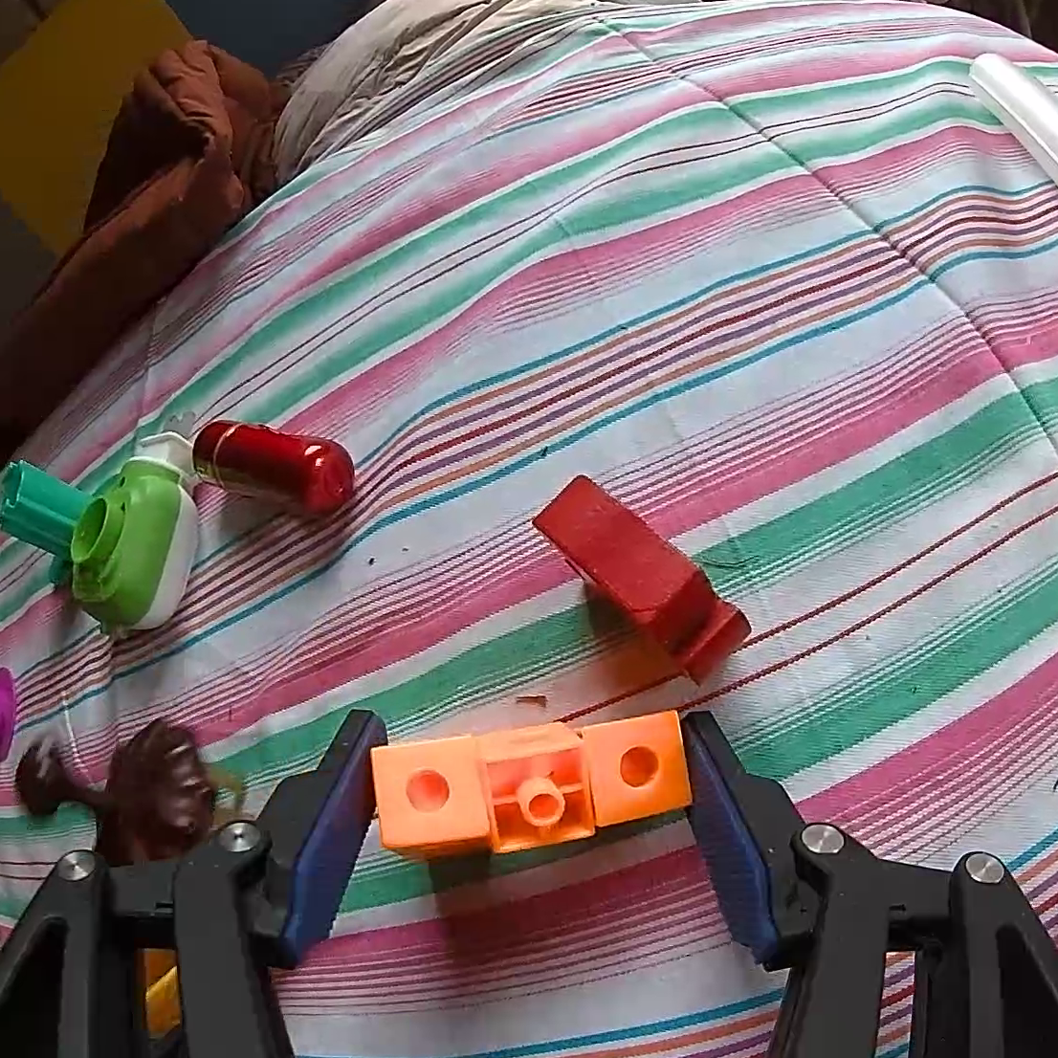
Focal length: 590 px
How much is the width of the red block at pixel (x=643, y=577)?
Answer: 1.6 cm.
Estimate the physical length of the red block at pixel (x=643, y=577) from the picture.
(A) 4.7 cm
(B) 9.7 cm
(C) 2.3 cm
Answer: A
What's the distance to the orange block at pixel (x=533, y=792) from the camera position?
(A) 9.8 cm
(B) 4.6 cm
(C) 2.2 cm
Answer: A
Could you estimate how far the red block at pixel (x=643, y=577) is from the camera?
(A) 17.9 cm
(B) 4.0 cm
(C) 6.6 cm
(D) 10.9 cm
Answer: D
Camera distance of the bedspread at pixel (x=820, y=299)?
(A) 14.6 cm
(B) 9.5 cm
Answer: A
